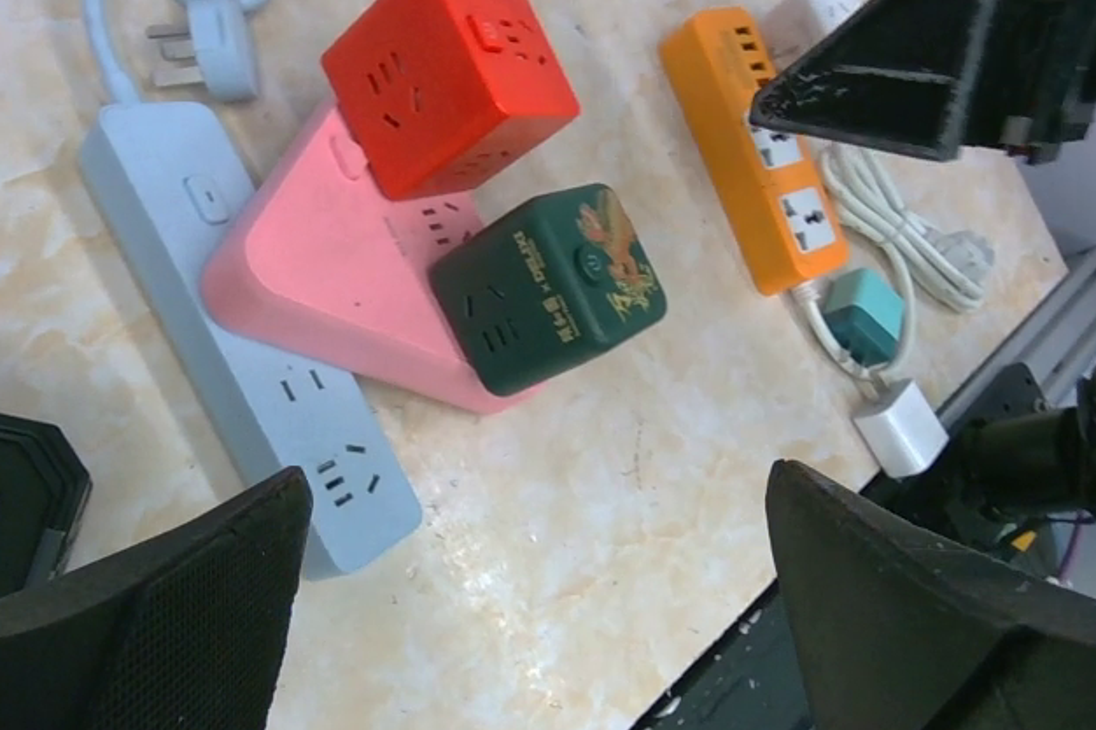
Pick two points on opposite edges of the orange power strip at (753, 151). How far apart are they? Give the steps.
Real span ≈ 15.5 cm
Opposite edges: (697, 15), (807, 278)
Span in the image = √((807 − 697)² + (278 − 15)²) = 285 px
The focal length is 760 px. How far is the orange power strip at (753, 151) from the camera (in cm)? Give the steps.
Distance = focal length × real span ÷ span in the image = 760 × 15.5 ÷ 285 = 41.3 cm
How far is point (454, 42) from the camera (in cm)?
24.2
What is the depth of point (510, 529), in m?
0.324
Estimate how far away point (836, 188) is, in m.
0.461
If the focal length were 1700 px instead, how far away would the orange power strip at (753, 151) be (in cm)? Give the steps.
Distance = focal length × real span ÷ span in the image = 1700 × 15.5 ÷ 285 = 92.5 cm
